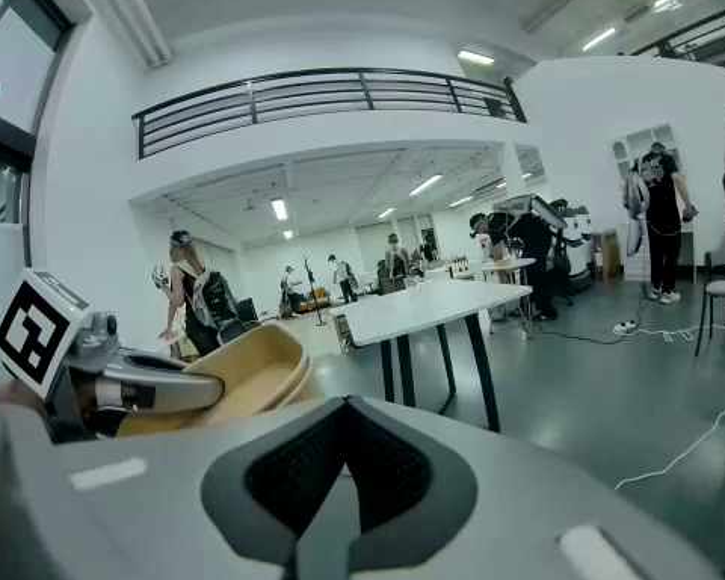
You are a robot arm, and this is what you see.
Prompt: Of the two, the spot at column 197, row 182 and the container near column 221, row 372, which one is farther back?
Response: The spot at column 197, row 182.

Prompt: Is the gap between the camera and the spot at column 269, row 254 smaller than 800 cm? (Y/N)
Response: Y.

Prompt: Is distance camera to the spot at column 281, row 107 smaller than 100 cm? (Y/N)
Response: N.

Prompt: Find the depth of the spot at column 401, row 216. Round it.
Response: Roughly 507 cm.

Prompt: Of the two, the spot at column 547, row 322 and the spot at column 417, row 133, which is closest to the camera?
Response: The spot at column 547, row 322.

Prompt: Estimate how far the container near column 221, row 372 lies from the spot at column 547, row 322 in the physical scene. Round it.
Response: Roughly 265 cm.

